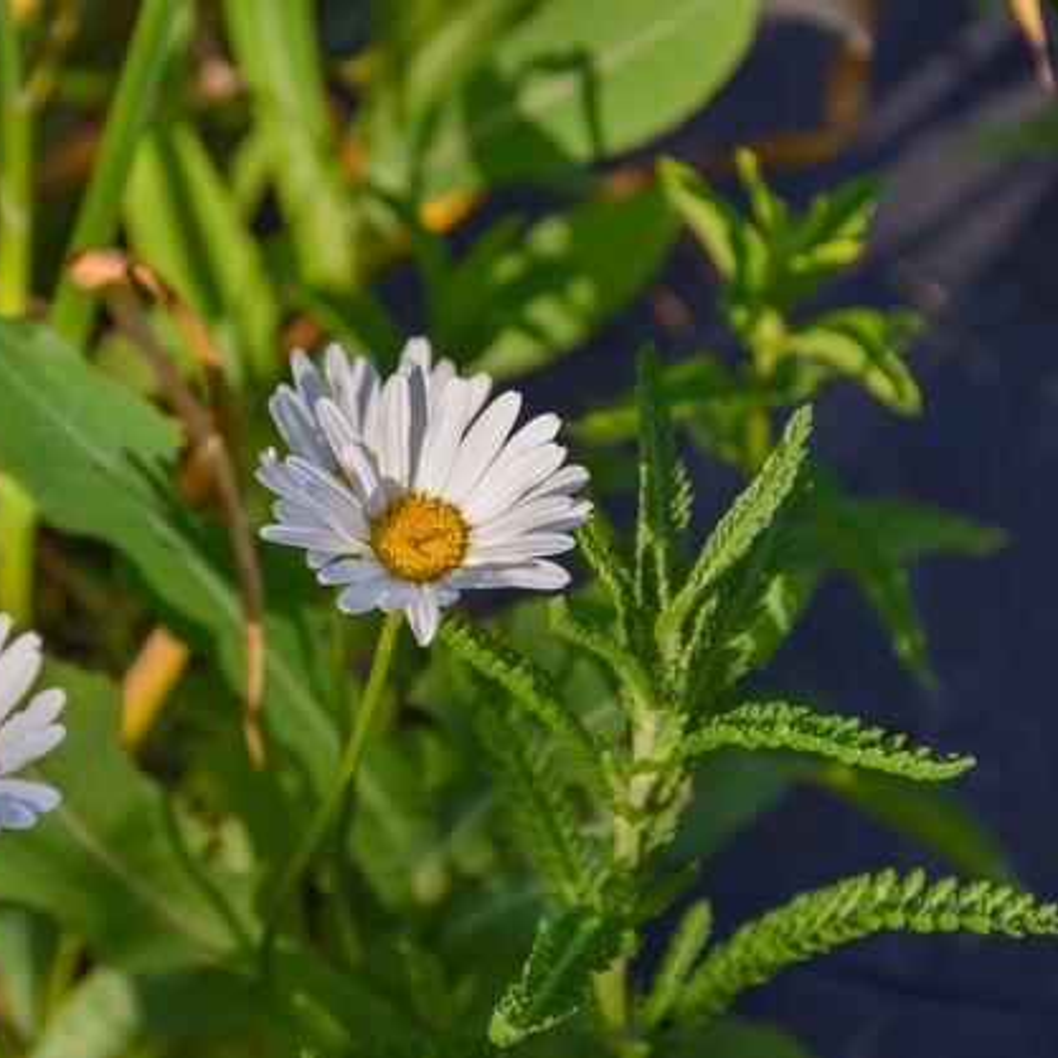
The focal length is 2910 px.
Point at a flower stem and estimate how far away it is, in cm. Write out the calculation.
Position in the image: (333, 790)
Opposite edges: (262, 978), (402, 612)
Size in pixels = √((402 - 262)² + (978 - 612)²) = 392 px
Physical size ≈ 4.9 cm
Distance = focal length × physical size / size in pixels = 2910 × 4.9 / 392 = 36.4 cm
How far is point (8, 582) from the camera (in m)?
0.479
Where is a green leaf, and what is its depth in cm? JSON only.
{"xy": [133, 503], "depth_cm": 44.6}
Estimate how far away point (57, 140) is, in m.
0.563
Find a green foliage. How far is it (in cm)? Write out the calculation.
Position in the image: (848, 927)
Opposite edges: (676, 998), (1051, 907)
Size in pixels = √((1051 - 676)² + (998 - 907)²) = 386 px
Physical size ≈ 5.0 cm
Distance = focal length × physical size / size in pixels = 2910 × 5.0 / 386 = 37.7 cm
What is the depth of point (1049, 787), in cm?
58.8
